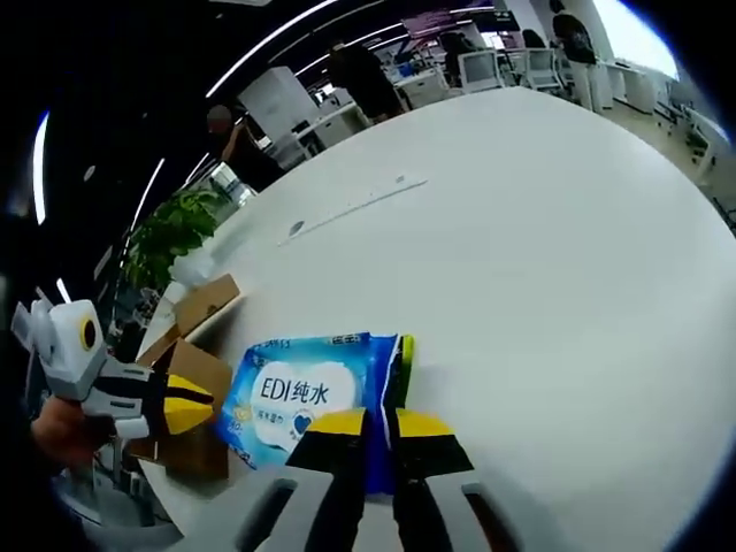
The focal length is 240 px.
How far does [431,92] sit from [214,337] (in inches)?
119.85

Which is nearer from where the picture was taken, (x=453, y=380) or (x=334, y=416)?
(x=334, y=416)

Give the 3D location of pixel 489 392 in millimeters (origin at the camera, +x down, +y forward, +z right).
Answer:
(63, 137, 71)

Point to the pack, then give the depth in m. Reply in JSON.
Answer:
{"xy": [301, 391], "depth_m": 0.163}

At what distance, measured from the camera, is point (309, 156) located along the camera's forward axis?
273.5 cm

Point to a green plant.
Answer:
[167, 236]

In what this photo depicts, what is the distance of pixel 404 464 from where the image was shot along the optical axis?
0.213ft

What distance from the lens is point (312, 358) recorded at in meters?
0.18

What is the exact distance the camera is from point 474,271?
19.7 cm

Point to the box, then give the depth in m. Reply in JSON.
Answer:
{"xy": [198, 374], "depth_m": 0.224}

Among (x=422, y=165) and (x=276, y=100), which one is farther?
(x=276, y=100)

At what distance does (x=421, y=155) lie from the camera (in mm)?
388

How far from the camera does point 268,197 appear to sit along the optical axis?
2.628 ft

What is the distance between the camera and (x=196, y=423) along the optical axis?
0.14m

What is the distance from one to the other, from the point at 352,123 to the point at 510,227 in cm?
317.7

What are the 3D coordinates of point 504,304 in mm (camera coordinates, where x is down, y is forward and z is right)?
(7, 167, 95)

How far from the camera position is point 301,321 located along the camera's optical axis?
267 millimetres

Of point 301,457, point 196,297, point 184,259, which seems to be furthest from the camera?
point 184,259

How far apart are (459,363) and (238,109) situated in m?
6.26

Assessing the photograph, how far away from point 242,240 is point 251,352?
0.55 m
